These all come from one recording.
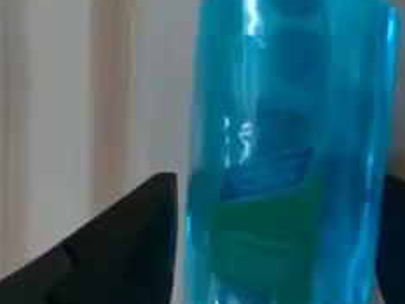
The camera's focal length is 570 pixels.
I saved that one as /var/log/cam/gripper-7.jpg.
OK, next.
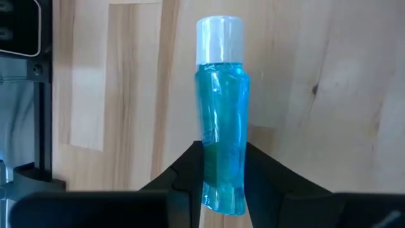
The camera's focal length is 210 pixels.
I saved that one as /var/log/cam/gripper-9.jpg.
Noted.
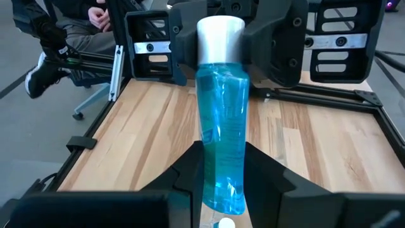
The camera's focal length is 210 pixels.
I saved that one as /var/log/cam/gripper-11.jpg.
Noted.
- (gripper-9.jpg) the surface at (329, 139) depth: 11 centimetres
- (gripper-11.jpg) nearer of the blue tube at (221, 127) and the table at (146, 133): the blue tube
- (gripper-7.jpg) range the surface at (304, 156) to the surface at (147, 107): 4 centimetres
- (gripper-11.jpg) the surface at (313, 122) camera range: 55 centimetres
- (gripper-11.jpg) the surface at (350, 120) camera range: 56 centimetres
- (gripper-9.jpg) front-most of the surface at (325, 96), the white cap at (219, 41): the white cap at (219, 41)
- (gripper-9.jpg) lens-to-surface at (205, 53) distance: 9 centimetres
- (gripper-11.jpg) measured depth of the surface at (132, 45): 17 centimetres
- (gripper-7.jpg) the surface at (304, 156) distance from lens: 8 centimetres
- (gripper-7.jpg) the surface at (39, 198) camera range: 13 centimetres
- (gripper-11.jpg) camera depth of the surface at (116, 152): 45 centimetres
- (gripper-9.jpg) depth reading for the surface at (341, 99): 11 centimetres
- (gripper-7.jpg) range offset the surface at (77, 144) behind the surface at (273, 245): 4 centimetres
